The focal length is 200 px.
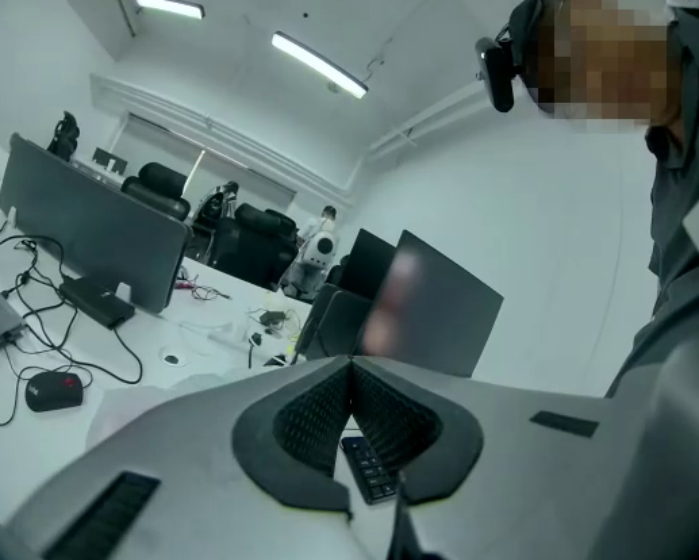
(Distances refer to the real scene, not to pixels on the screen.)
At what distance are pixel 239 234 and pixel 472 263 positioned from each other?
168.8cm

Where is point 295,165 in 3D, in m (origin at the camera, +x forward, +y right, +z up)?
(2.696, -0.809, 1.698)

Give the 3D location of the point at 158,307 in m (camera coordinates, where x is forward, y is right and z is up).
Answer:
(0.393, -0.467, -0.081)

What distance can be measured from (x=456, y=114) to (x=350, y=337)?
2.259 m

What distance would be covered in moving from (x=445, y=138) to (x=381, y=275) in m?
2.365

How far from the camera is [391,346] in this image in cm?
52.2

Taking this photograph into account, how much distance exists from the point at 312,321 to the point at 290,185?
3157 millimetres

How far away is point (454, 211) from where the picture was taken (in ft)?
5.286

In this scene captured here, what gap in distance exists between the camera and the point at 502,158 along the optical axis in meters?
1.287

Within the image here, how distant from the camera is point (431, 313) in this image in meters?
0.552

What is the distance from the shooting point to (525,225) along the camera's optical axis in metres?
1.051

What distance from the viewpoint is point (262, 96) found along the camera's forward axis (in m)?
2.190

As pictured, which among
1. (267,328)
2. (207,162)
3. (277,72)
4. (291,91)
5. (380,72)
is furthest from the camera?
(207,162)

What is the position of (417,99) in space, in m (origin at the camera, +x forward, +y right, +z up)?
(1.846, 0.840, 2.150)

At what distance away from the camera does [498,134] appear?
1.357 m

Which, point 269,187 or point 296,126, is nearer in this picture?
point 296,126

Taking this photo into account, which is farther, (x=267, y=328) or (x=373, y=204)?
(x=373, y=204)

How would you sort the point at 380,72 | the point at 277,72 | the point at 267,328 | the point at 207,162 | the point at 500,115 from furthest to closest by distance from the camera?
the point at 207,162 > the point at 277,72 > the point at 380,72 > the point at 500,115 > the point at 267,328

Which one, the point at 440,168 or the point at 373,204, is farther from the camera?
the point at 373,204

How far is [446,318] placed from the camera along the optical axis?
0.585 m

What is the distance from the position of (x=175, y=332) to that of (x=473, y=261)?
5.308 ft

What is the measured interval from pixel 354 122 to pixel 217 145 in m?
2.222

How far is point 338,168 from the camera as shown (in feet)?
9.657
